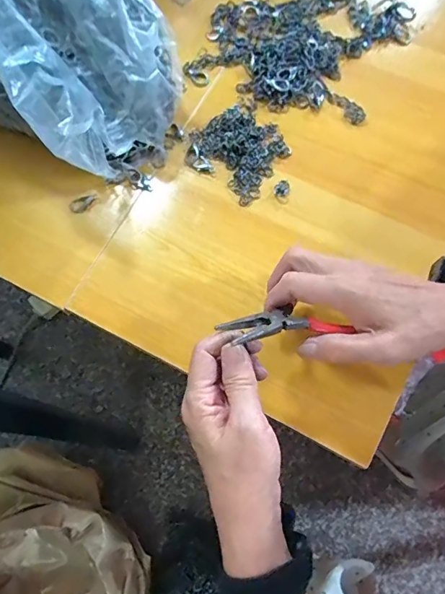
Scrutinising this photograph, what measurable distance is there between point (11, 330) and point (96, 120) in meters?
0.662

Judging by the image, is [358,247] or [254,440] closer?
[254,440]

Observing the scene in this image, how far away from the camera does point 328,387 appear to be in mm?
341

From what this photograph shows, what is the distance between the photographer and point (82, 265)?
15.62 inches

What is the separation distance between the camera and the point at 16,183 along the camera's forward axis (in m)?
0.442

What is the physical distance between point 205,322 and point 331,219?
15.4 cm

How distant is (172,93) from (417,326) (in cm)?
31.5

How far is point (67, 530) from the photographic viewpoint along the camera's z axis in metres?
0.662

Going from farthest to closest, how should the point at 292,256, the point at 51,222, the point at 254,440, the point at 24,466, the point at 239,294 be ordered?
the point at 24,466 → the point at 51,222 → the point at 239,294 → the point at 292,256 → the point at 254,440

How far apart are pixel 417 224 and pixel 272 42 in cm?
25.3

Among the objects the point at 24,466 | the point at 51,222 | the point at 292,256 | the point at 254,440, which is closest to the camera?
the point at 254,440

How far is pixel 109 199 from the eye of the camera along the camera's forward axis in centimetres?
42.3

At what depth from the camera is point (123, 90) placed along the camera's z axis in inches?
16.40

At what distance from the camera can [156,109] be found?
0.421 metres

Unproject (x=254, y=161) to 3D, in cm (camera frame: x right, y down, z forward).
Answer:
(3.2, -12.5, 42.7)

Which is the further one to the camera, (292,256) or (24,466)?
(24,466)

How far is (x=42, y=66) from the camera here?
382 mm

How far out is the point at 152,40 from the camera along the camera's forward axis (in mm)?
402

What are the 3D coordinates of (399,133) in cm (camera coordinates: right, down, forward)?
(17.4, -15.3, 43.4)

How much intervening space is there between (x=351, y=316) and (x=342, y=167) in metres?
0.200

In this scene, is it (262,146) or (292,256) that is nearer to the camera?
(292,256)

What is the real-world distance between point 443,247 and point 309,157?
153mm

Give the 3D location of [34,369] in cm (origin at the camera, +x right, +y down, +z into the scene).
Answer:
(-40.2, 16.5, 88.8)
